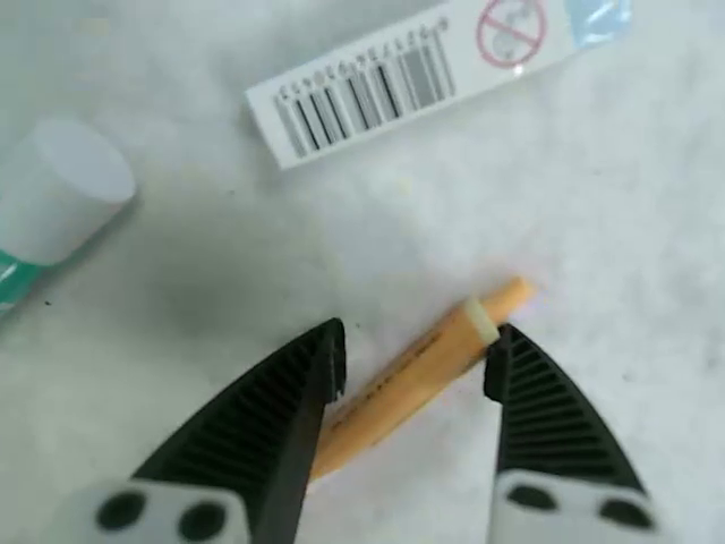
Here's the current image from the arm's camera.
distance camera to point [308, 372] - 11.3 centimeters
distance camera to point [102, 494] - 7.5 centimeters
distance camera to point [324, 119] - 10.4 centimeters
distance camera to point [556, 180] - 11.5 centimeters
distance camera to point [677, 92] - 10.6 centimeters
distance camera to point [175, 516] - 7.1 centimeters
